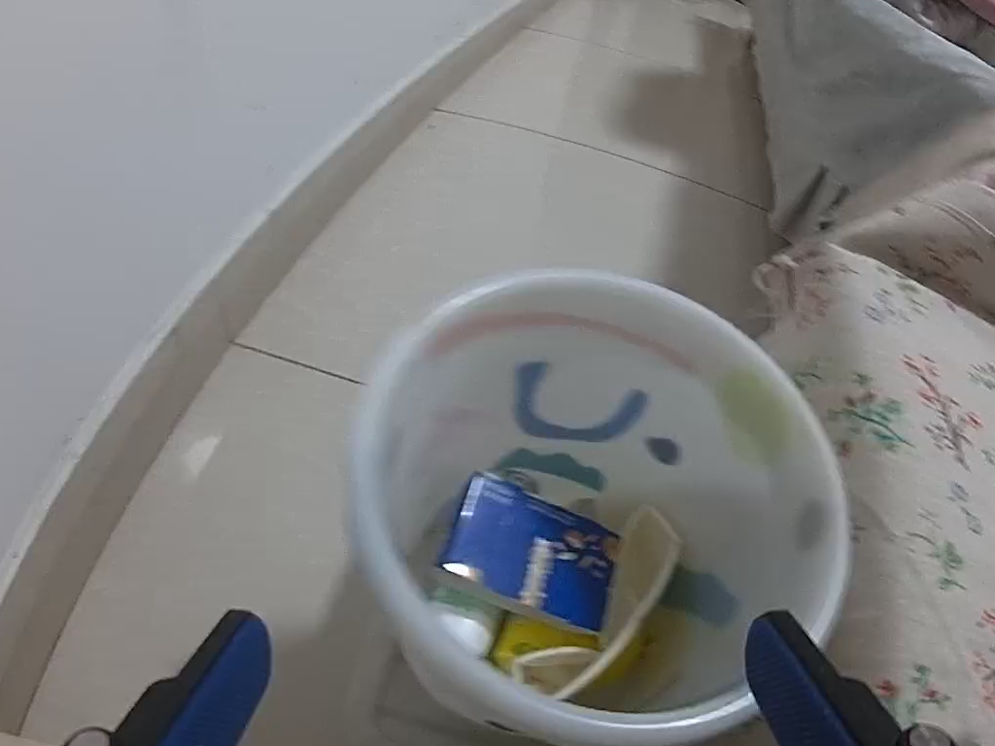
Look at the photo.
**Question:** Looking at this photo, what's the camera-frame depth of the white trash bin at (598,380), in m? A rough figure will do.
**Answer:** 0.29

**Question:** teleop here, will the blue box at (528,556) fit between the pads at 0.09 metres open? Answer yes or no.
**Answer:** Yes.

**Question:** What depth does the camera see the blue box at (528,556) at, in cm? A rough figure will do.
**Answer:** 30

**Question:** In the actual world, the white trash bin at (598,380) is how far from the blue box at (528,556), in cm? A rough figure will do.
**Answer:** 9

